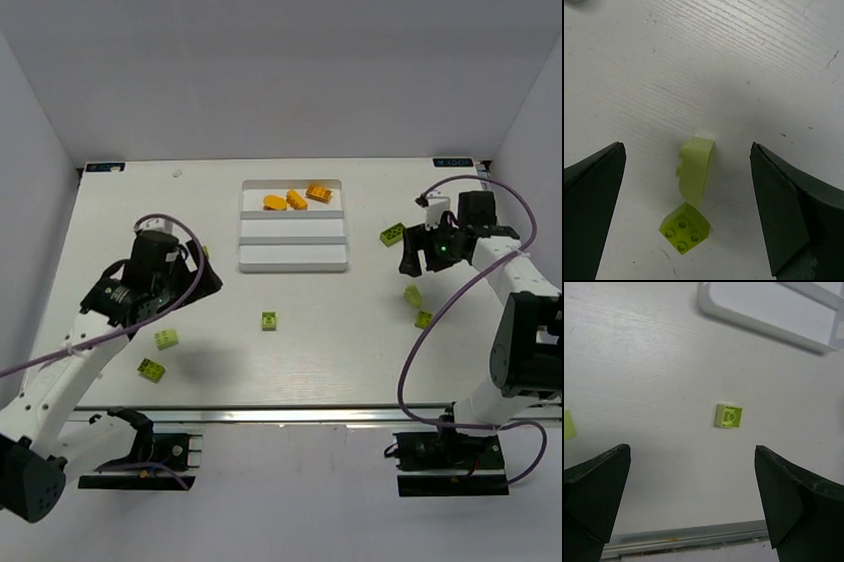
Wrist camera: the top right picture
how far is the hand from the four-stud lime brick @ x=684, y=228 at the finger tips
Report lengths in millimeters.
109 millimeters
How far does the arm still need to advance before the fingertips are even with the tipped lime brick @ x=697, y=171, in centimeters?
1.6 centimeters
